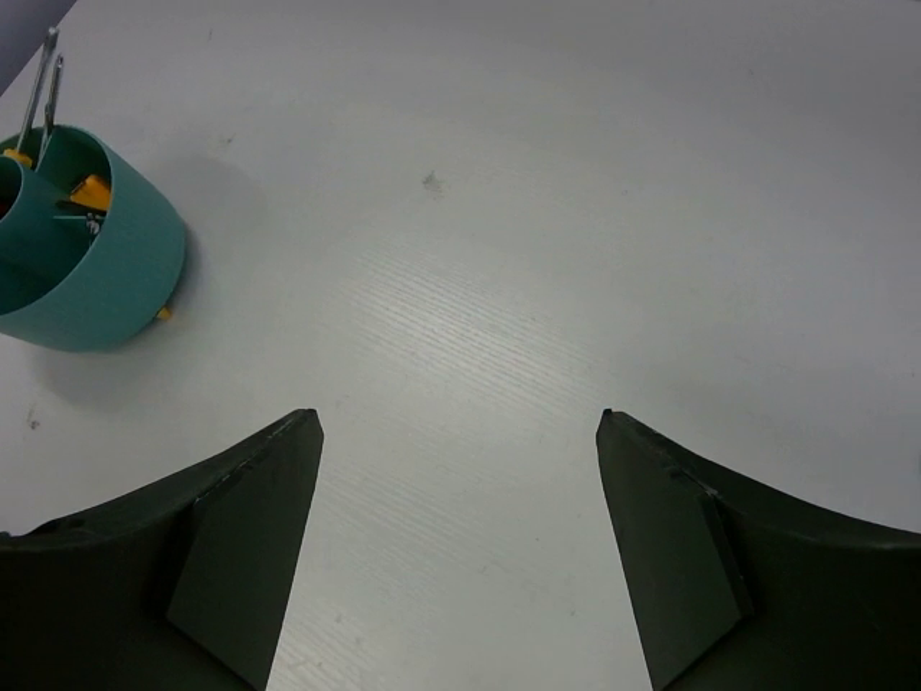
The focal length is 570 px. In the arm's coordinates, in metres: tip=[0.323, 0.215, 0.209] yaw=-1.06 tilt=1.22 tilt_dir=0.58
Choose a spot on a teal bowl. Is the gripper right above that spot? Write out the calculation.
Teal bowl: pixel (91, 308)
Going straight down, the gripper lands at: (527, 496)
Gap right in the picture ≈ -0.280 m
Gap up in the picture ≈ 0.122 m
Picture right, in the arm's axes = (cos(yaw), sin(yaw)) = (cos(-1.06), sin(-1.06)) = (0.489, -0.872)
Picture up, in the arm's axes = (-sin(yaw), cos(yaw)) = (0.872, 0.489)
Move = gap right × picture right + gap up × picture up = -0.280 × (0.489, -0.872) + 0.122 × (0.872, 0.489) = (-0.031, 0.304) m
Target = tip + move = (0.323, 0.215) + (-0.031, 0.304) = (0.292, 0.519) m
Length of the move = √((-0.031)² + 0.304²) = 0.306 m
Lined up (within 0.02 m)? 0.306 ≥ 0.02, so no
